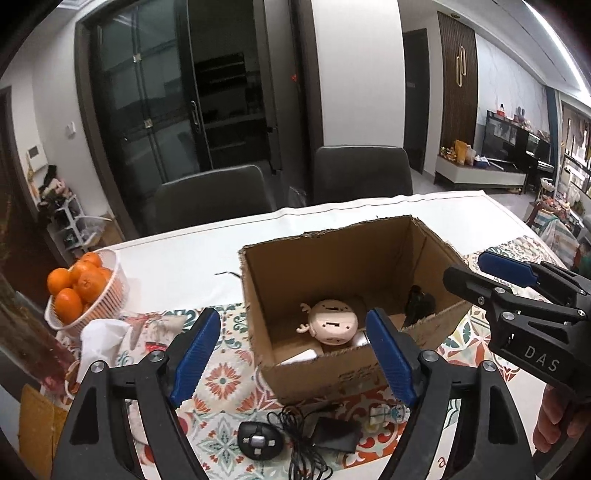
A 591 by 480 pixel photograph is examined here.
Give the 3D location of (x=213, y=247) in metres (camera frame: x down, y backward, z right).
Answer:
(-0.008, -0.516, -0.188)

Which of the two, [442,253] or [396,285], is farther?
[396,285]

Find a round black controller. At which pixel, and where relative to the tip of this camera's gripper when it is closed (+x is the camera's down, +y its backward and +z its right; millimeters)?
(260, 439), offset (178, -58, -36)

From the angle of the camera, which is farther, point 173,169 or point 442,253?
point 173,169

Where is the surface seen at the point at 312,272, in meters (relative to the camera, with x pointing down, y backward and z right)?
(0.028, -0.299, 0.026)

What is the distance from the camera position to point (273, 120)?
135.8 centimetres

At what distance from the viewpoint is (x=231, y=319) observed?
35.8 centimetres

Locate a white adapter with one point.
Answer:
[301, 356]

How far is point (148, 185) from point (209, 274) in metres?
1.365

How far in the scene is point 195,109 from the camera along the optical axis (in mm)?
1093

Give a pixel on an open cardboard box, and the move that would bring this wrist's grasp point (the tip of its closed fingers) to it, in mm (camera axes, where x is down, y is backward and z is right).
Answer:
(369,373), offset (102, -87, 86)

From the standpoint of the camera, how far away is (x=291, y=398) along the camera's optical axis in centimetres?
22.4

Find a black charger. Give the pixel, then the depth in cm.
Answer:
(419,305), 25.6 cm

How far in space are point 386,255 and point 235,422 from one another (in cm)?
31.2

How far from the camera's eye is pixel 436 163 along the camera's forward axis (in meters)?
2.228

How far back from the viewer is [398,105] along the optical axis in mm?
1151

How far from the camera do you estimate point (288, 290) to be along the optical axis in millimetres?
309

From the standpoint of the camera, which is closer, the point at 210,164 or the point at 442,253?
the point at 442,253

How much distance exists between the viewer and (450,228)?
0.496 m

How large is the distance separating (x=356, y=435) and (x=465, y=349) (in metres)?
0.219

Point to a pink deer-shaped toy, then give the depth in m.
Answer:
(332, 321), 0.288 m

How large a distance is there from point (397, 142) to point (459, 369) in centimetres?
163.7
